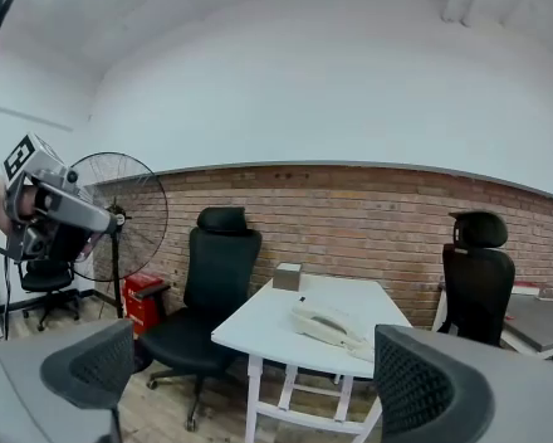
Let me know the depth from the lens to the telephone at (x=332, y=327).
46.9cm

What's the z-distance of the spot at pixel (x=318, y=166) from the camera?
122.5cm

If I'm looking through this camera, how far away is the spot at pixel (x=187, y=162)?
128.2cm

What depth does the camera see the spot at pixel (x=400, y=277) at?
109.1cm

